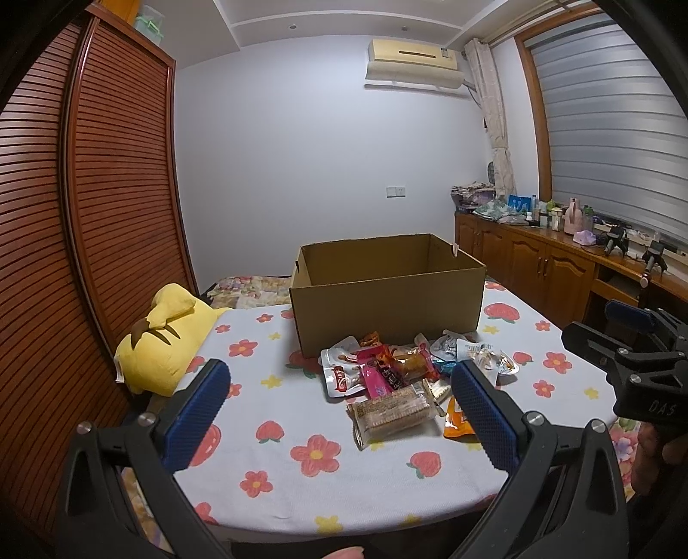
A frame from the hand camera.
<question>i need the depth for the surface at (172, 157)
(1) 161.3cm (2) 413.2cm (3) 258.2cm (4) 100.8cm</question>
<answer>4</answer>
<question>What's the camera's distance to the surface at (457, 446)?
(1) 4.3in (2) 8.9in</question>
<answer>2</answer>
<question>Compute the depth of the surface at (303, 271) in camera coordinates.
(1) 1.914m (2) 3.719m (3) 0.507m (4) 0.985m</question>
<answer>3</answer>
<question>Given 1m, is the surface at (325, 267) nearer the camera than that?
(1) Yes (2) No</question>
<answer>1</answer>
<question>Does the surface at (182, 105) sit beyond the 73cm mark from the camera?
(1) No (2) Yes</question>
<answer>2</answer>
